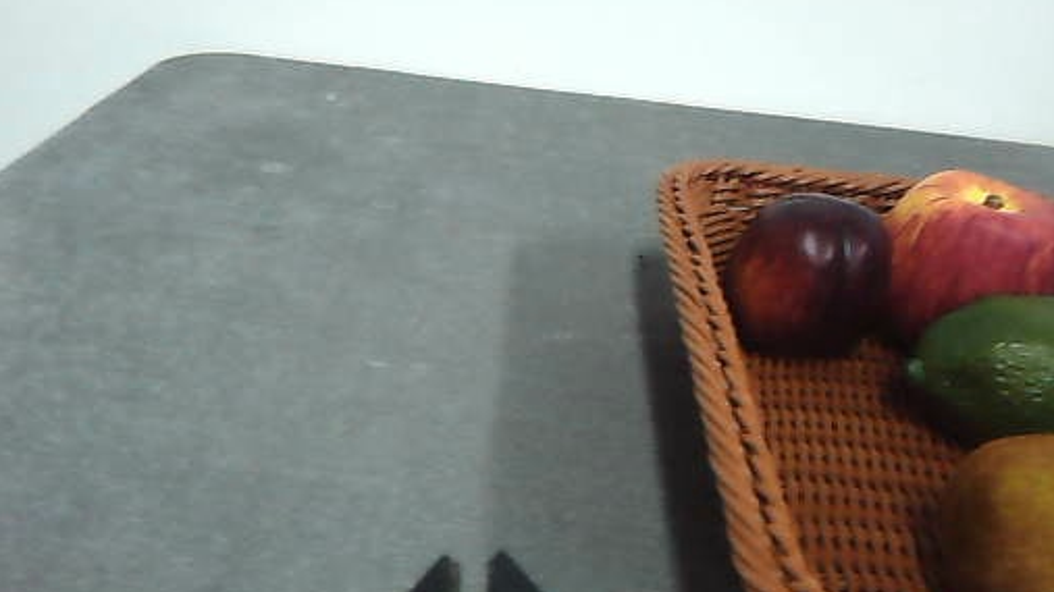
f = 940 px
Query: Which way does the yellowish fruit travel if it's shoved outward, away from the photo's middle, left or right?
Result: right
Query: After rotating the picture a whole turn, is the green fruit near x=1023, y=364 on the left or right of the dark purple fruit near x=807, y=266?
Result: right
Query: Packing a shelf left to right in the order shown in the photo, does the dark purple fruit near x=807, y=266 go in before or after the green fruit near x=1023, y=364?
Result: before
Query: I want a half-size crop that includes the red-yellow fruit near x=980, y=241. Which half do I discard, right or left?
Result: left
